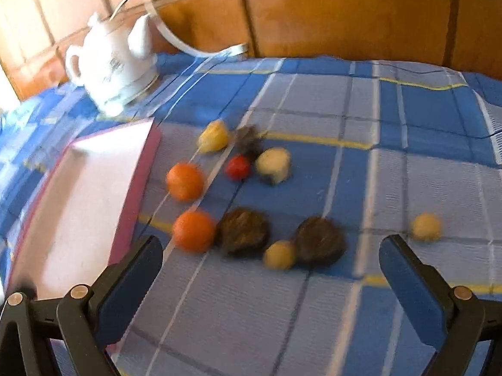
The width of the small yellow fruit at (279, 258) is 0.025m.
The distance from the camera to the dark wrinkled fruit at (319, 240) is 0.202m.
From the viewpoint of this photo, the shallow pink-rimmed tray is 0.271m away.
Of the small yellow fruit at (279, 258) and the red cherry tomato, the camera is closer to the small yellow fruit.
